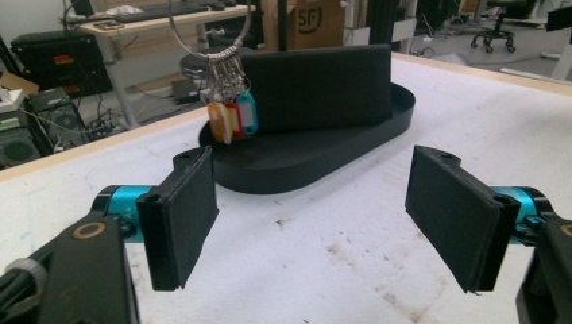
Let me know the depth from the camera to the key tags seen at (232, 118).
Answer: ~33.8 centimeters.
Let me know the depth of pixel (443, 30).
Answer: ~346.6 centimeters.
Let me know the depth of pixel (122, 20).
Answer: ~126.3 centimeters.
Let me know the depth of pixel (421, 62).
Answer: ~61.0 centimeters.
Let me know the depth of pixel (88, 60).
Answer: ~218.5 centimeters.
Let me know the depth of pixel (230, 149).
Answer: ~35.1 centimeters.
